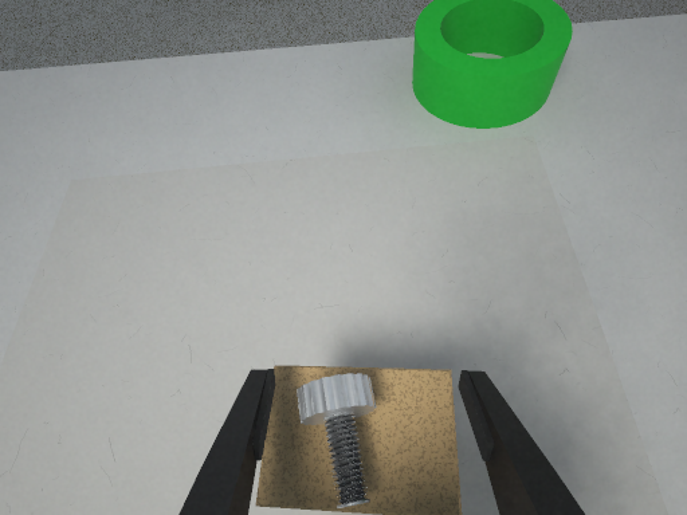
**Question:** Homework: in the wrist camera image, how far above or below the gripper axis is the box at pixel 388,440?
**Answer:** Shift 19 mm down to line up.

**Question:** Homework: in the wrist camera image, how far above or below the gripper axis is the roll of tape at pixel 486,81?
**Answer:** Shift 69 mm up to line up.

**Question:** Homework: in the wrist camera image, how far above or below the gripper axis is the bolt?
**Answer:** Shift 3 mm down to line up.

**Question:** Homework: in the wrist camera image, how far above or below the gripper axis is the spot at pixel 471,500?
**Answer:** Shift 107 mm down to line up.

**Question:** how much to nudge the hand left or right for the bolt
**Answer:** Probably 9 mm left.

**Question:** How far left or right should I steer the arm to line up with the roll of tape?
**Answer:** It's 94 mm right.

